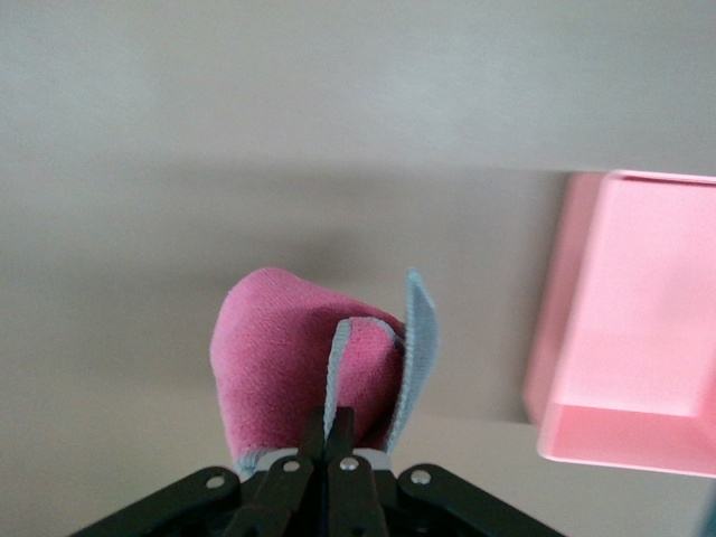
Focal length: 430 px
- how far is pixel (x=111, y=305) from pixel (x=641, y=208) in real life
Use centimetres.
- 66.6 cm.
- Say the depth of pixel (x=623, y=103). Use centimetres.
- 45.7 cm.
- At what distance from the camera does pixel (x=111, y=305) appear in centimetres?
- 57.3 cm.
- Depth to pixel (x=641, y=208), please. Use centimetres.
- 48.6 cm.
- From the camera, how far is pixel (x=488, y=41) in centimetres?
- 44.8 cm.
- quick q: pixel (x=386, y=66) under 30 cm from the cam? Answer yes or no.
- No.
